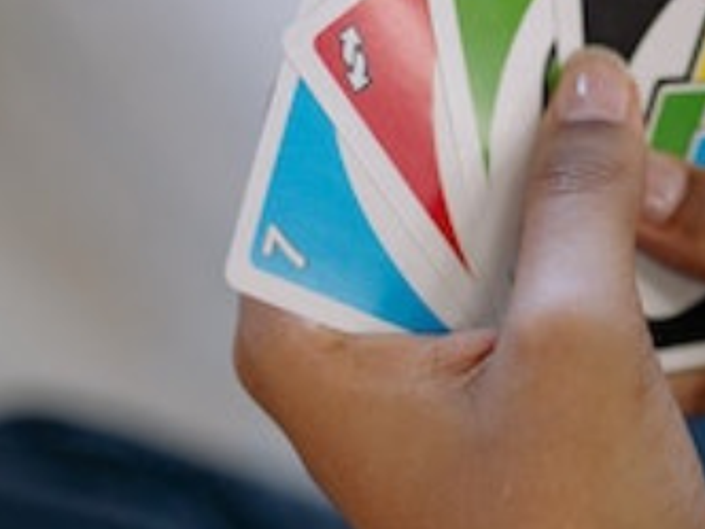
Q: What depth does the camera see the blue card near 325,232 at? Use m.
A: approx. 0.457 metres
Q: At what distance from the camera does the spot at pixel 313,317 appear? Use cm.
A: approx. 44.9 centimetres
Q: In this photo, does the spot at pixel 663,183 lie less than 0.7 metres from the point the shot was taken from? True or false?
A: true
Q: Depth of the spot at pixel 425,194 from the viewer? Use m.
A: approx. 0.467 metres
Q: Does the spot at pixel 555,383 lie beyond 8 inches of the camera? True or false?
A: true
